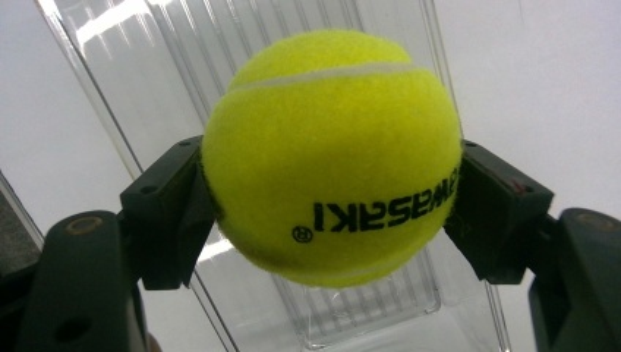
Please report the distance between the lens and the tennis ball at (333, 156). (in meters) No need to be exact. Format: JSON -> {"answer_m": 0.05}
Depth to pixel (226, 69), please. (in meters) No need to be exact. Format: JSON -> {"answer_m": 0.16}
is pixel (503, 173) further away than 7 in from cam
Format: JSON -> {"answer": false}
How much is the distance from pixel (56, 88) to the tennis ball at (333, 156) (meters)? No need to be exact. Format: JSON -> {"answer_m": 0.17}
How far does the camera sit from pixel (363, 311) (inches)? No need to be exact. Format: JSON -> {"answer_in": 8}
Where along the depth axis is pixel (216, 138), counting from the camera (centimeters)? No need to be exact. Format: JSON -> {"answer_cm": 7}
